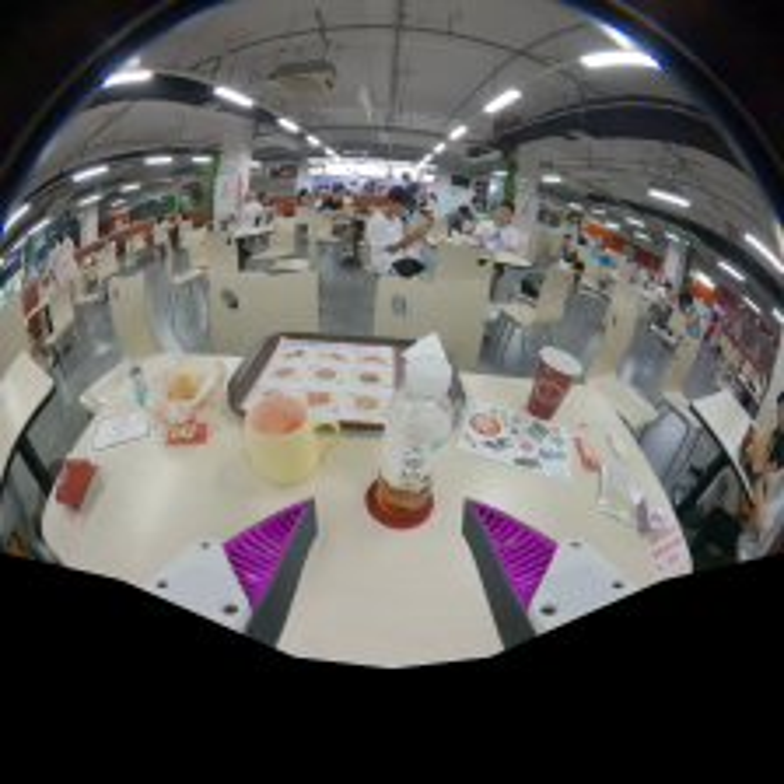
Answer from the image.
Query: Suppose the small bottle near (421, 411) gets towed away from the yellowish cup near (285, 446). Which side of the small bottle near (421, 411) is at the front, right or left?
Result: Right
Query: Which way in the image should the yellowish cup be dragged so it ends up nearer the small bottle near (421, 411), left or right?
Result: Right
